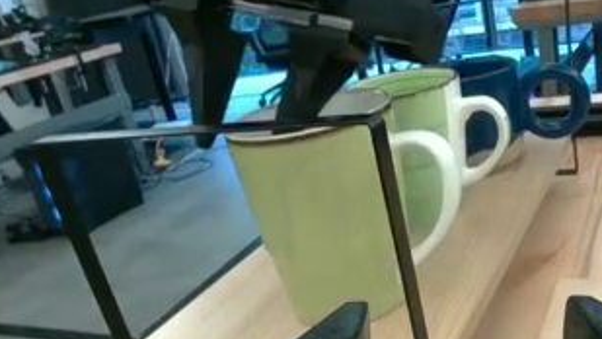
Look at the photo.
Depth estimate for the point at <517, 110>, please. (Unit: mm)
536mm
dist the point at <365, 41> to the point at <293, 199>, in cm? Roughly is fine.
9cm
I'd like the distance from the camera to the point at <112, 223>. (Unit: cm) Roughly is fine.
354cm
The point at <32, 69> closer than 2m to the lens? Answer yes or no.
No
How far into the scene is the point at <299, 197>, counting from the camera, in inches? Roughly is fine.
13in
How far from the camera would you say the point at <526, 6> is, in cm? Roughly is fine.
203cm
